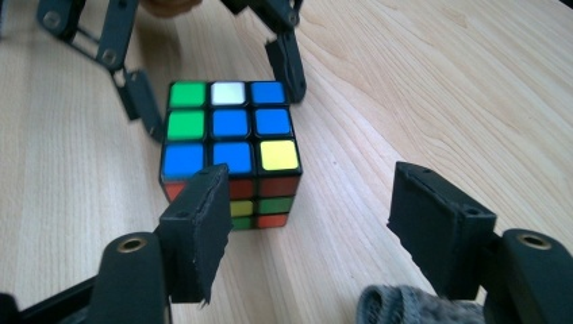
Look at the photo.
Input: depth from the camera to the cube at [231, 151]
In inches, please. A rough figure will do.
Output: 4 in
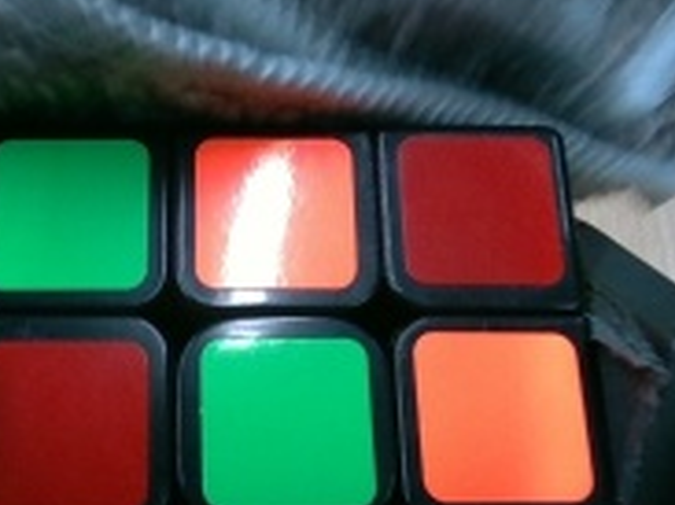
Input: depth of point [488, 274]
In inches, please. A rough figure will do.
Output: 3 in
